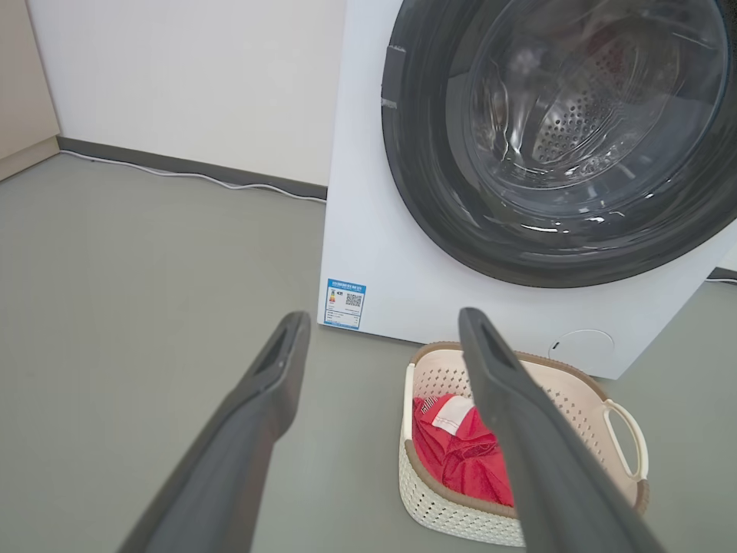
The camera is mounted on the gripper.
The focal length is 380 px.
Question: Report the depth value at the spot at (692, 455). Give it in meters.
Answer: 0.579 meters

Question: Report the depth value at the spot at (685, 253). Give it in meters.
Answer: 0.499 meters

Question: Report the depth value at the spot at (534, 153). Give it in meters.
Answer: 0.484 meters

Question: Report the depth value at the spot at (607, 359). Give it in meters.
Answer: 0.648 meters

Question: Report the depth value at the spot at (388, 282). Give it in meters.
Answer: 0.610 meters

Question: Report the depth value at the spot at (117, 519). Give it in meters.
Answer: 0.431 meters

